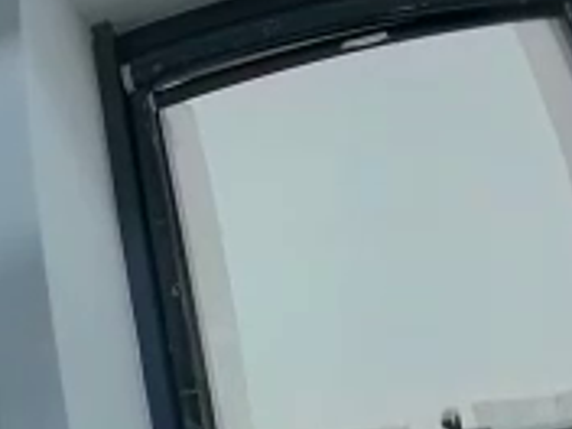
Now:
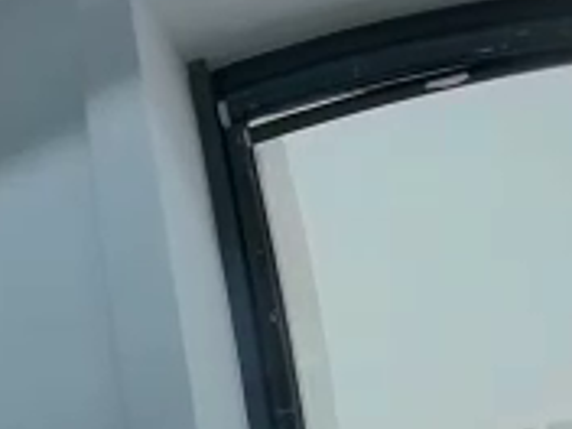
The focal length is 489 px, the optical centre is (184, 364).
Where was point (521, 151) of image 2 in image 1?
[445, 115]
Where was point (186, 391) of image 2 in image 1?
[55, 370]
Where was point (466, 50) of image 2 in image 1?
[386, 9]
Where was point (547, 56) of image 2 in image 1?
[473, 16]
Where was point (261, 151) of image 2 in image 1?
[168, 116]
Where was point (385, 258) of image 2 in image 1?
[298, 229]
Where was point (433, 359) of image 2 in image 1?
[349, 335]
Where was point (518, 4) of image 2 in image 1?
out of view
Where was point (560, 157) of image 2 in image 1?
[487, 122]
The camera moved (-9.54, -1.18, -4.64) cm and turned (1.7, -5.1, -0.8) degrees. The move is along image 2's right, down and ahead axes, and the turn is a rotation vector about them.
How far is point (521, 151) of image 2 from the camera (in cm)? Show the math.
In image 1: (445, 115)
Lens distortion: too large to triangulate
Depth ≈ 75.9 cm
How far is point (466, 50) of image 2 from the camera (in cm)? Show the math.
In image 1: (386, 9)
Lens distortion: too large to triangulate
Depth ≈ 72.1 cm
